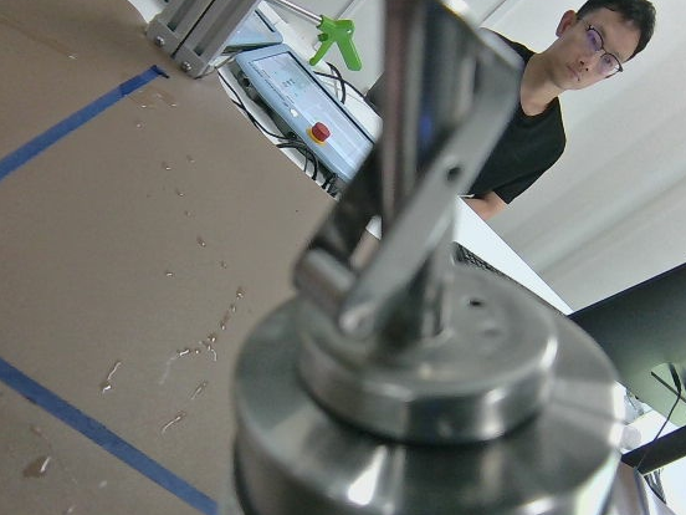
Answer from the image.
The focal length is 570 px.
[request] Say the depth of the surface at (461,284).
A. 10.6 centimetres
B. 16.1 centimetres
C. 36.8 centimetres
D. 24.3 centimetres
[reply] B.
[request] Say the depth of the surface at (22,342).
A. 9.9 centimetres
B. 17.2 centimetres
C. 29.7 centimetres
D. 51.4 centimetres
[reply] C.
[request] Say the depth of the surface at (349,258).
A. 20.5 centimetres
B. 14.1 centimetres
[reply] B.
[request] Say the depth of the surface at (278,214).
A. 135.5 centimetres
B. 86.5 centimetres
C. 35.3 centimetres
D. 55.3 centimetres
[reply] D.
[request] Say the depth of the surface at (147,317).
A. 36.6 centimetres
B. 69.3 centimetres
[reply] A.
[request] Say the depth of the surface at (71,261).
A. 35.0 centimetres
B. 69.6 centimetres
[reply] A.
